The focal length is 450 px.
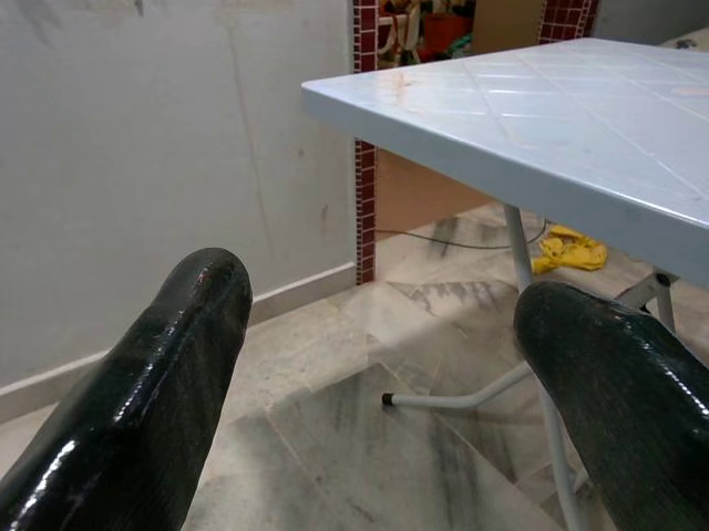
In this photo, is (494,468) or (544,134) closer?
(544,134)

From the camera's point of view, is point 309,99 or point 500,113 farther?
point 309,99

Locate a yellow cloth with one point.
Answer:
(571, 249)

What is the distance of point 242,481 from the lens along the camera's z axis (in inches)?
36.15

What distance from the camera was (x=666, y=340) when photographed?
0.069 m

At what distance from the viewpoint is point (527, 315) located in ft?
0.336

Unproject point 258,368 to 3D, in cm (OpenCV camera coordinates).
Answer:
(-25.1, 26.8, 116.9)

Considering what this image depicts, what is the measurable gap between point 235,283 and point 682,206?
0.342 meters

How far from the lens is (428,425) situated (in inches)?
39.78

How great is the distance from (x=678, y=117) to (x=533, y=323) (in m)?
0.543

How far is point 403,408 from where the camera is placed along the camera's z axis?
1049mm

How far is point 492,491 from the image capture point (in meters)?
0.889

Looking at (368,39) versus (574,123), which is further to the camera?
(368,39)

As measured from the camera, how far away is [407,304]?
4.478 ft

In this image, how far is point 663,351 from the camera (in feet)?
0.222

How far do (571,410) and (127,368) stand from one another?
0.077 metres

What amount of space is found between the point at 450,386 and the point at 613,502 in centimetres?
107.1

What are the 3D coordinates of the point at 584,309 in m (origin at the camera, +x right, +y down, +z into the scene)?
(0.042, 0.008, 0.083)
